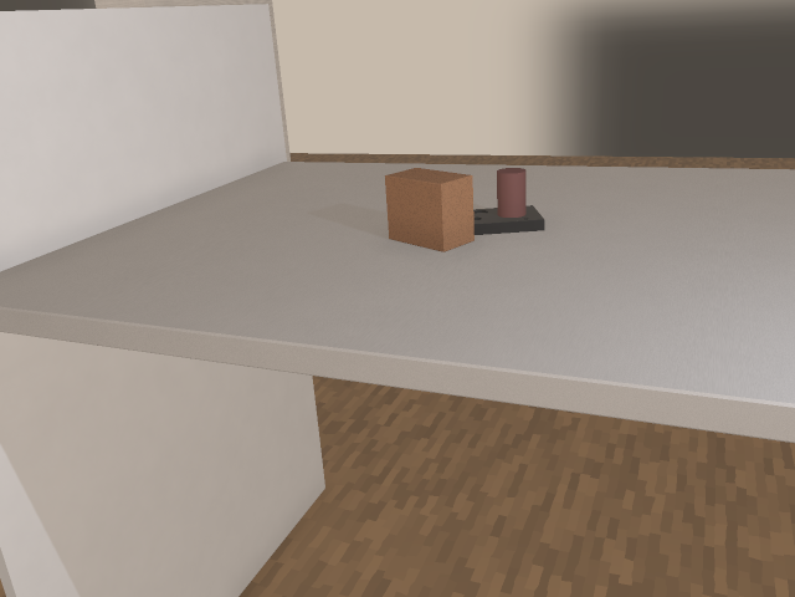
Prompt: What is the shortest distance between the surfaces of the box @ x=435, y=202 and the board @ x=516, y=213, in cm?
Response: Approximately 1.3 cm

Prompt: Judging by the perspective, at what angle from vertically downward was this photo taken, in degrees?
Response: Approximately 69 deg

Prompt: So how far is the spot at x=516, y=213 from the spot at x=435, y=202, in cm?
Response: Approximately 13.1 cm

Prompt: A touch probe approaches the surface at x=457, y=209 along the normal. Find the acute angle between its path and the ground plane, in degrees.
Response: Approximately 0 deg

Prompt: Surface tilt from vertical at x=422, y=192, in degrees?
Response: Approximately 0 deg

